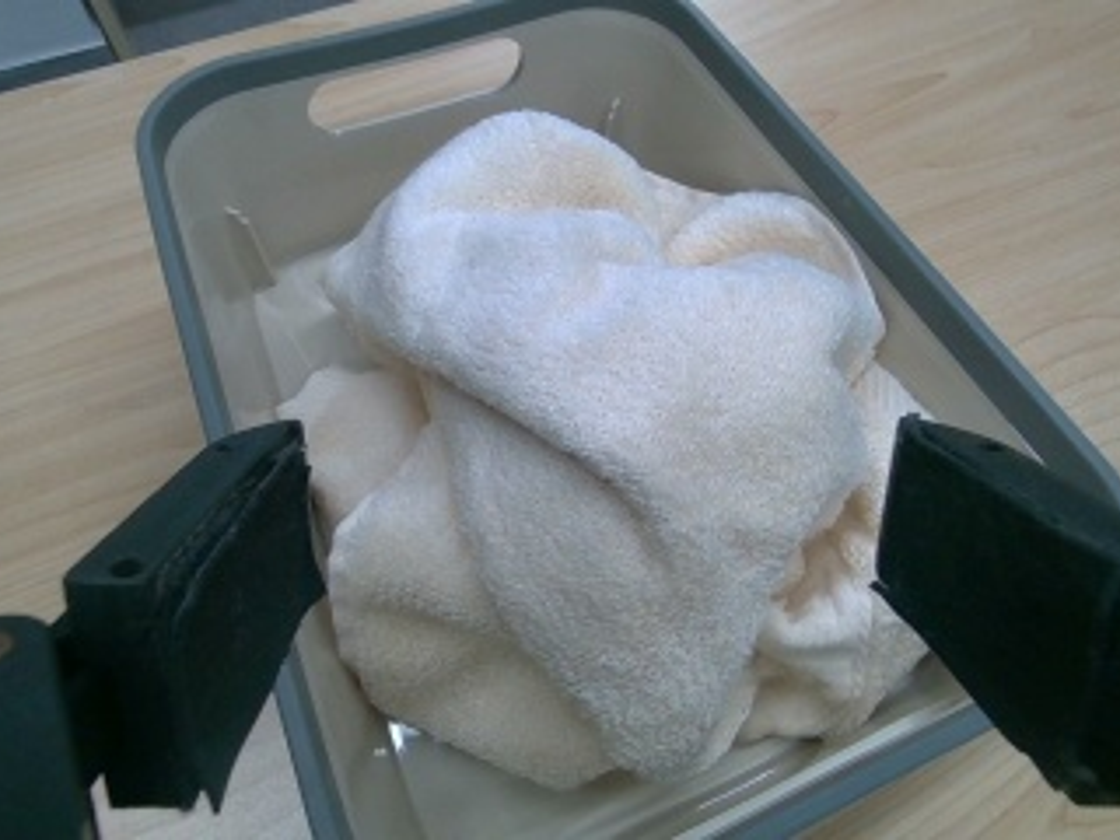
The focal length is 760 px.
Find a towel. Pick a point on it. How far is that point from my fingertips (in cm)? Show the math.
Where the fingertips would meet: at (583, 470), depth: about 11.4 cm
Towel: at (617, 351), depth: about 16.0 cm
Forward = object depth - fingertip depth = 16.0 - 11.4 = 4.6 cm
Right of the fingertips: about 1.1 cm
Down from the fingertips: about -2.2 cm
Total distance = sqrt(forward^2 + right^2 + down^2) = sqrt(4.6^2 + 1.1^2 + (-2.2)^2) = 5.2 cm
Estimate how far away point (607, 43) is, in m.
0.292
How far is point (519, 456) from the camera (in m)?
0.168
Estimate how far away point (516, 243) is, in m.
0.189
